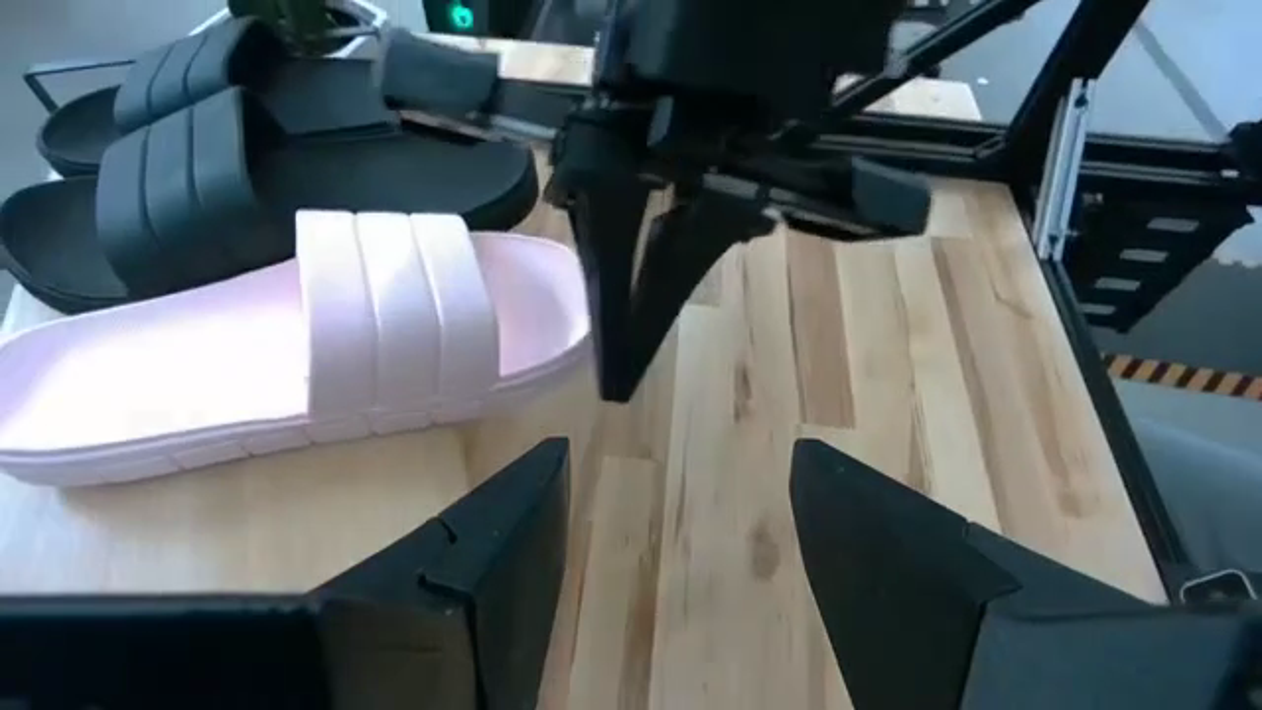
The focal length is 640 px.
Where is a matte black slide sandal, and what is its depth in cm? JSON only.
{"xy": [125, 235], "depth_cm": 26.4}
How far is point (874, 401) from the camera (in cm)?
47.8
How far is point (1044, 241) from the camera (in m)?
0.58
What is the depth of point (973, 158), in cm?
63.3
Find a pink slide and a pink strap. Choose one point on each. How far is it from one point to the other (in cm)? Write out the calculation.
Pink slide: at (415, 326), depth ≈ 24.1 cm
Pink strap: at (440, 233), depth ≈ 26.2 cm
Offset in the image plane ≈ 3.9 cm
Depth offset = 26.2 − 24.1 = 2.1 cm
Total distance = √(offset in the image plane² + depth offset²) = √(3.9² + 2.1²) = 4.4 cm
